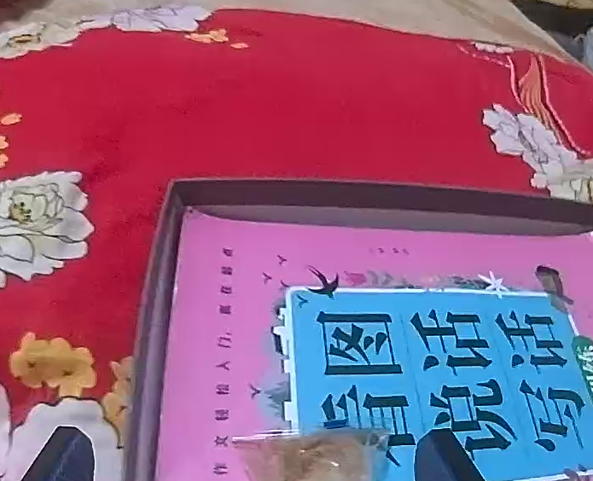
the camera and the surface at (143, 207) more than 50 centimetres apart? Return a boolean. false
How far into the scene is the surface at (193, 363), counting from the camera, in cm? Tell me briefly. Seen from the camera, the surface at (193, 363) lies at a depth of 23.0 centimetres.
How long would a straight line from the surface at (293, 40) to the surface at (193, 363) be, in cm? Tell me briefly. The distance of the surface at (293, 40) from the surface at (193, 363) is about 39.7 centimetres.
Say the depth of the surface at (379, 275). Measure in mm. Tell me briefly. From where the picture was taken, the surface at (379, 275) is about 285 millimetres away.
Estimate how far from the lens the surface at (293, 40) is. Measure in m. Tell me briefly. From the lens, the surface at (293, 40) is about 0.522 metres away.
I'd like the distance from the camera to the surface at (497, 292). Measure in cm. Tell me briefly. The surface at (497, 292) sits 28.5 centimetres from the camera.
